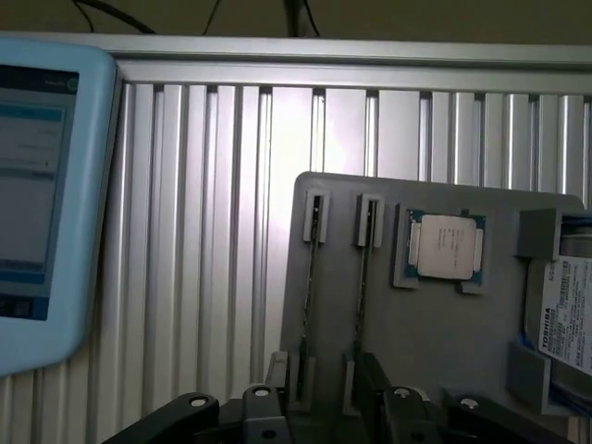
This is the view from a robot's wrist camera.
Turning the photo upside down by flipping it top to bottom, on which side would the grey plastic holder near (x=437, y=337) appear, left or right?
Right
Which direction of camera yaw, left or right, would take the square processor near (x=445, y=242) farther from the middle of the image?
Left
Which way would a fan aimed from the pale blue tablet near (x=60, y=88) at the square processor near (x=445, y=242) push the air, left or right as seen by the camera?
Right
In an unaltered print of this photo, which half, left or right, should you tell a friend to check for the part of the grey plastic holder near (x=437, y=337)?
Right
If a marble started at the pale blue tablet near (x=60, y=88) and rolled straight toward the left edge of the photo, would it cross the photo's centre line?
No
In a y-up frame laid over the photo, is the y component of the offset vector from the pale blue tablet near (x=60, y=88) toward the square processor near (x=445, y=242) negative or positive?
Negative
